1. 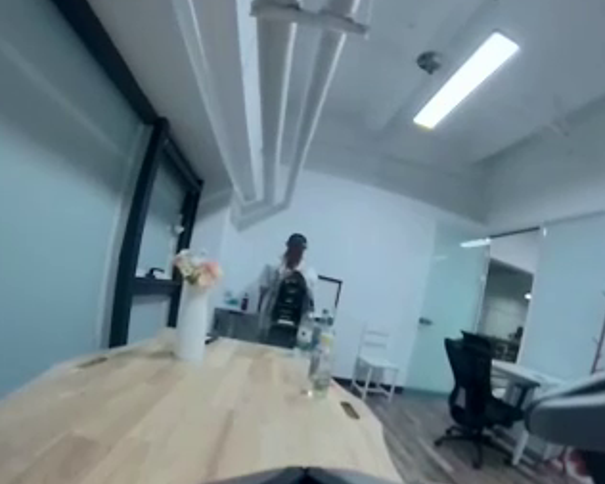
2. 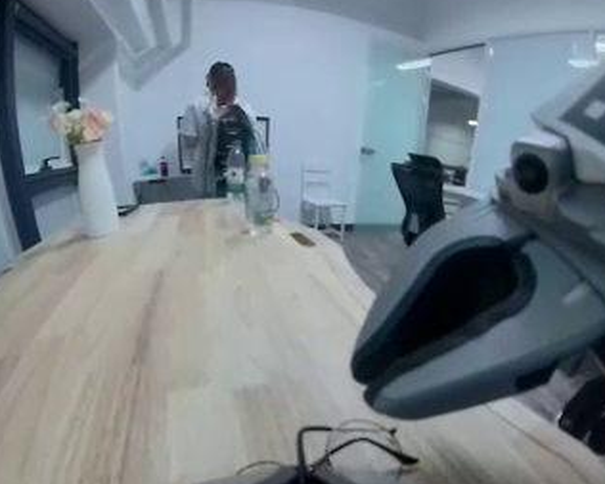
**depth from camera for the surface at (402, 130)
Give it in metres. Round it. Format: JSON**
{"answer_m": 4.0}

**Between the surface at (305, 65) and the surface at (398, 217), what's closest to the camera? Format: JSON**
{"answer": "surface at (305, 65)"}

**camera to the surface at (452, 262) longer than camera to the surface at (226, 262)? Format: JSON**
{"answer": false}

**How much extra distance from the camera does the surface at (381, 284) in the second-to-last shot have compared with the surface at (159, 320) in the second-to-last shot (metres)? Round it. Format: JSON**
{"answer_m": 1.6}

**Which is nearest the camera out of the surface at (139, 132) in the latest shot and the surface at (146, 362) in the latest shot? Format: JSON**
{"answer": "surface at (146, 362) in the latest shot"}

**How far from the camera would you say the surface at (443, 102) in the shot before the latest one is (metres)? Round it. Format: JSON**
{"answer_m": 2.8}

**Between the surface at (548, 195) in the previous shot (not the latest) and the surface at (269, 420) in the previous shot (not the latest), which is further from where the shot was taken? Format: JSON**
{"answer": "surface at (548, 195) in the previous shot (not the latest)"}

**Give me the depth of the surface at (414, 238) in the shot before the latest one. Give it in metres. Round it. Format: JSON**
{"answer_m": 4.1}

